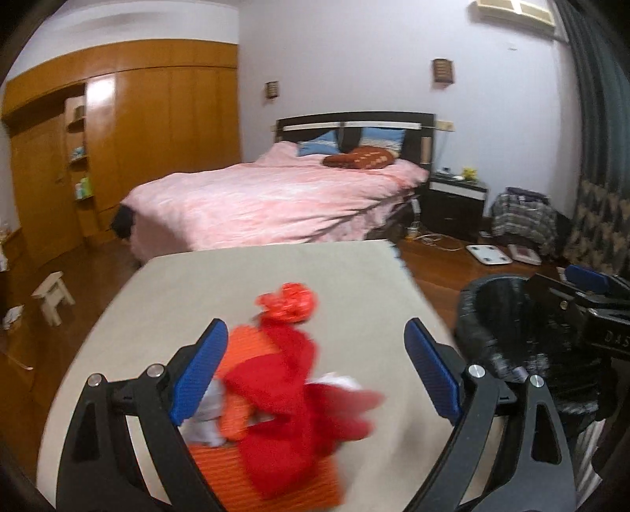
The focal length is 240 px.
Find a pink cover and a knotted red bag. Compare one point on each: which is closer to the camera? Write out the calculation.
Pink cover: at (276, 201), depth ≈ 82.7 cm
Knotted red bag: at (289, 301), depth ≈ 31.0 cm
Comparison: 31.0 < 82.7
Answer: knotted red bag
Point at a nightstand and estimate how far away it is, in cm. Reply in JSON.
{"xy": [457, 197], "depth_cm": 163.8}
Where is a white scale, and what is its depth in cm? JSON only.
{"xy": [488, 254], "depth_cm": 148.1}
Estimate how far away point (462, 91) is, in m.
1.496
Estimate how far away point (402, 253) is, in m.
1.578
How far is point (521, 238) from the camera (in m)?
1.491
